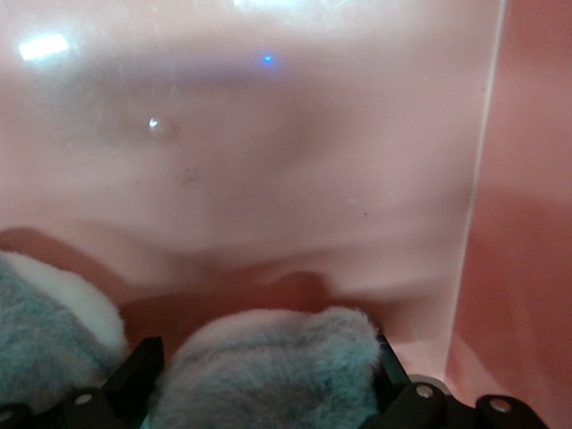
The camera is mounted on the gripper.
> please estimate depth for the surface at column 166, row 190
The depth of the surface at column 166, row 190 is 13.1 centimeters.
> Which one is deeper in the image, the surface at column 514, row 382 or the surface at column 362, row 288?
In terms of distance to the camera, between the surface at column 362, row 288 and the surface at column 514, row 382 the larger belongs to the surface at column 362, row 288.
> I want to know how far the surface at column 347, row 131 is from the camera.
In camera coordinates, the surface at column 347, row 131 has a depth of 11.9 centimeters.
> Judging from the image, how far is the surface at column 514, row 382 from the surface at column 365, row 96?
The segment joining the surface at column 514, row 382 and the surface at column 365, row 96 has a length of 11.0 centimeters.
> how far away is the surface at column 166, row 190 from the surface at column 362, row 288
Measured point to point, the surface at column 362, row 288 and the surface at column 166, row 190 are 9.0 centimeters apart.
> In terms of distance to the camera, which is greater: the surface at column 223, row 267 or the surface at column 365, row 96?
Of the surface at column 223, row 267 and the surface at column 365, row 96, the one farther from the camera is the surface at column 223, row 267.
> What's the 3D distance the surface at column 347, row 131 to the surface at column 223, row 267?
The distance from the surface at column 347, row 131 to the surface at column 223, row 267 is 7.5 centimeters.
